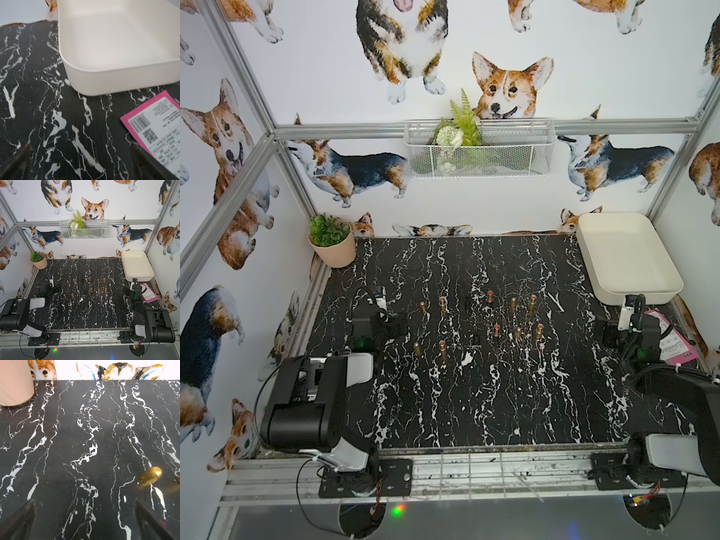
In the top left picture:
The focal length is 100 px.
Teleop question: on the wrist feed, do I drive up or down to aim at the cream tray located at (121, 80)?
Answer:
up
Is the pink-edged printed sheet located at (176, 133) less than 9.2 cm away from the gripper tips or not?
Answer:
no
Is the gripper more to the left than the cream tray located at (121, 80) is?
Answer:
yes
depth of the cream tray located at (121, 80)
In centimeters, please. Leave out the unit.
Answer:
15.9
